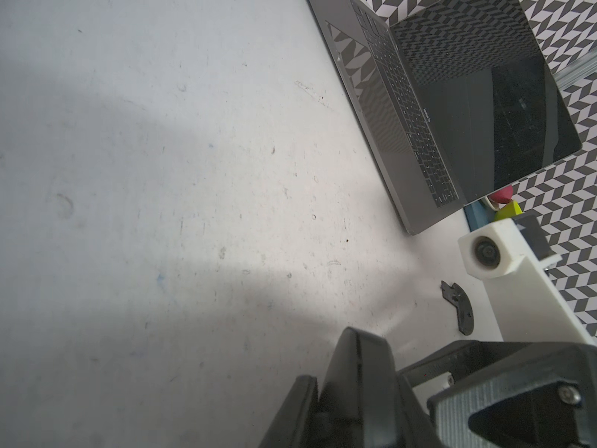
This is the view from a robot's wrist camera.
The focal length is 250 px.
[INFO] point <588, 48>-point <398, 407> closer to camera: Point <398, 407>.
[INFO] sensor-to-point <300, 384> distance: 81mm.
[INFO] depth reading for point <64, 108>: 100mm.
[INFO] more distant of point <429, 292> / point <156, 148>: Point <429, 292>.
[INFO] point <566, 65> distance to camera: 552mm.
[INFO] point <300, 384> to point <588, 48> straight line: 909mm.
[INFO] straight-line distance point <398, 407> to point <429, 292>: 191mm.
